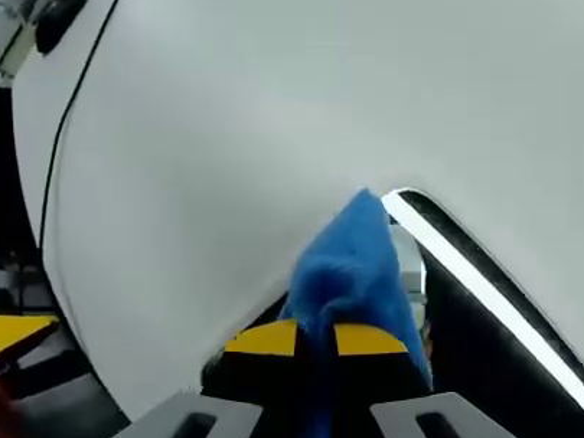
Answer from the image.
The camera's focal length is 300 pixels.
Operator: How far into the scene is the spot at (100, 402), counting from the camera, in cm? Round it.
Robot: 18 cm
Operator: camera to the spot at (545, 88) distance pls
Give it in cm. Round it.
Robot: 12 cm
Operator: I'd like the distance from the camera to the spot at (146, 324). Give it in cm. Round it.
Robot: 17 cm
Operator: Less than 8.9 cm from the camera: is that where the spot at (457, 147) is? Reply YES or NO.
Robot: NO
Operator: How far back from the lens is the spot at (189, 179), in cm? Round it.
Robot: 17 cm
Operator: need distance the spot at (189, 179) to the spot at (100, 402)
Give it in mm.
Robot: 200 mm
